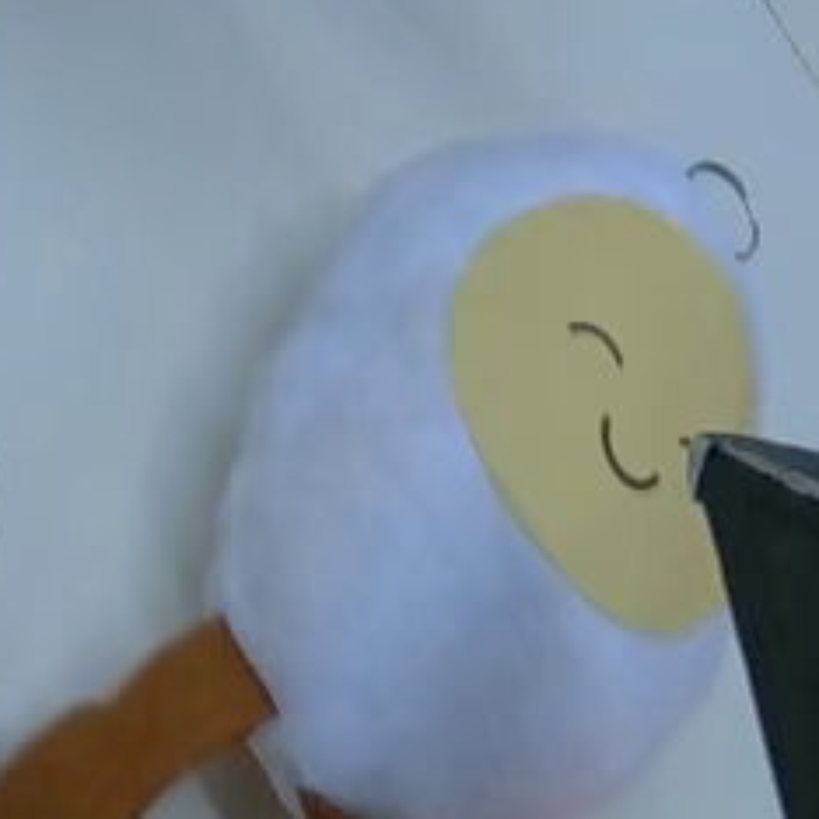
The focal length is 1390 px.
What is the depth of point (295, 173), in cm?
19.6
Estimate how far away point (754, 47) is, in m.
0.273
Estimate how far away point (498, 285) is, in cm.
14.7
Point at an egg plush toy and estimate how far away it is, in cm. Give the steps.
Location: (495, 526)
Endpoints: (231, 466), (657, 749)
Size in pixels = √((657 - 231)² + (749 - 466)²) = 511 px
Physical size ≈ 5.4 cm
Depth = focal length × physical size / size in pixels = 1390 × 5.4 / 511 = 14.7 cm
